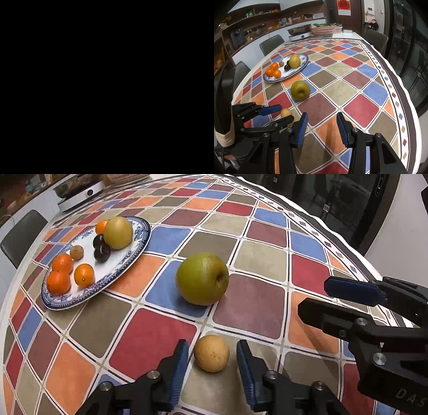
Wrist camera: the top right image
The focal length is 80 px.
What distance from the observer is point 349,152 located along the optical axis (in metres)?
0.12

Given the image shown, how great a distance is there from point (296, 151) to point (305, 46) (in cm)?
56.0

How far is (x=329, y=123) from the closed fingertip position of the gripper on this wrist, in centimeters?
4.3

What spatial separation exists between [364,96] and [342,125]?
0.439ft

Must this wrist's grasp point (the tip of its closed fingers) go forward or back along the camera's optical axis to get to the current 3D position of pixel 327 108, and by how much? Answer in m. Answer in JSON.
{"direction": "forward", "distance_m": 0.053}

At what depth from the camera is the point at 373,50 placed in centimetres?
38.3

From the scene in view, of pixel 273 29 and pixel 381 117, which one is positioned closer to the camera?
pixel 381 117

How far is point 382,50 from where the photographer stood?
1.329ft

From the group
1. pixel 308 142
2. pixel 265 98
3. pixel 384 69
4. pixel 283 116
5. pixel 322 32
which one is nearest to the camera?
pixel 308 142

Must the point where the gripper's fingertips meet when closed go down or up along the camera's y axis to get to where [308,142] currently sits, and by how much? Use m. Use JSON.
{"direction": "down", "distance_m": 0.060}

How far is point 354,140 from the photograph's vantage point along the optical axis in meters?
0.07

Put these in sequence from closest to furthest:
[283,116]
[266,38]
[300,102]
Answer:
[283,116]
[300,102]
[266,38]

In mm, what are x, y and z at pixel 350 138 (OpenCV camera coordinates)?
(27, 45, 69)

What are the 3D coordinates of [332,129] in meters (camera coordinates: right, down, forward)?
(0.021, 0.073, 0.151)

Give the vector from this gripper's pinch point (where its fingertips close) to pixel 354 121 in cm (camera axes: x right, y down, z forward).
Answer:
(6.5, 2.4, 2.6)

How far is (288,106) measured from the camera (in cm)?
19.6

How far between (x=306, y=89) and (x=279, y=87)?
125 millimetres

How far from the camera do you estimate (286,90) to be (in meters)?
0.24

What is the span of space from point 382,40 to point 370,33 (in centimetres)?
22.0

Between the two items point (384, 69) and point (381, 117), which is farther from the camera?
point (384, 69)

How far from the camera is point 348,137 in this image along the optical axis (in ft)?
0.23

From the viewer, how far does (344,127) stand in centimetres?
8.5

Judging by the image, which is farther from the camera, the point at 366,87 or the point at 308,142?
the point at 366,87

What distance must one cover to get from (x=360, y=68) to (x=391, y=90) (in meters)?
0.14

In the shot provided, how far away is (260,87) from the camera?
0.27 metres

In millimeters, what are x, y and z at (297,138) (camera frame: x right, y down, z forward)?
(-24, 45, 69)

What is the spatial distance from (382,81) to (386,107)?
97mm
